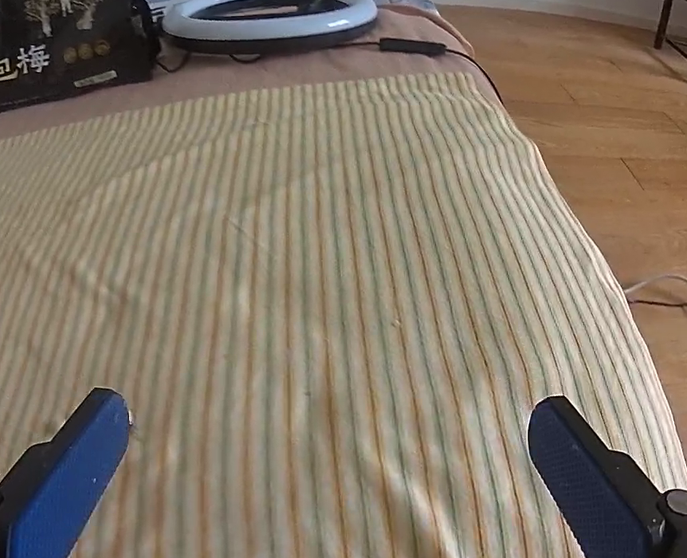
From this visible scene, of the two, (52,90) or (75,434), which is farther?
(52,90)

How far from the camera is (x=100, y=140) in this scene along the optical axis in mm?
357

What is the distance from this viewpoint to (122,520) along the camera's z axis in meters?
0.173

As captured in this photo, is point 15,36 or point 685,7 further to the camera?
point 685,7

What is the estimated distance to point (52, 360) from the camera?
22.4cm

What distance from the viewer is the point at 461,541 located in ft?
0.552

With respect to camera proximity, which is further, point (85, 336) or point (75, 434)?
point (85, 336)

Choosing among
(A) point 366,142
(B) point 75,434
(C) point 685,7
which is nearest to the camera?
(B) point 75,434

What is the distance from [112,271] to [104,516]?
0.142 metres

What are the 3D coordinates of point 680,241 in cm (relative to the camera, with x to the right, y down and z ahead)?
(62.3, -5.9, 75.1)

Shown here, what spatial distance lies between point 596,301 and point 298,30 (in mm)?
365

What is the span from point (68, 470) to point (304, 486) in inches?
4.90

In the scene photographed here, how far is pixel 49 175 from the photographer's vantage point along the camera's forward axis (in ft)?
1.067

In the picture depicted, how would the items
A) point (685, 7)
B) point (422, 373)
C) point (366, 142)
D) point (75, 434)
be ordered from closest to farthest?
point (75, 434)
point (422, 373)
point (366, 142)
point (685, 7)

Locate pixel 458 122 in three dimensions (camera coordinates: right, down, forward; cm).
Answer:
(8.9, -11.9, 35.7)

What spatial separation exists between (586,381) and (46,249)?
32.3 cm

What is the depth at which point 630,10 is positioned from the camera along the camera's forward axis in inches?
59.76

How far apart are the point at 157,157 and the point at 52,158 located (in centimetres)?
10.2

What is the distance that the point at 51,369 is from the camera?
22.0 cm

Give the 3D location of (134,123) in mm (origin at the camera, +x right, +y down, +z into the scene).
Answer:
(-175, -129, 370)

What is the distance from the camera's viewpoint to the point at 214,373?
0.731ft

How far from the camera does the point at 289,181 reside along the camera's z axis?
1.018ft

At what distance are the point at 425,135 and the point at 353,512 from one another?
0.261 m
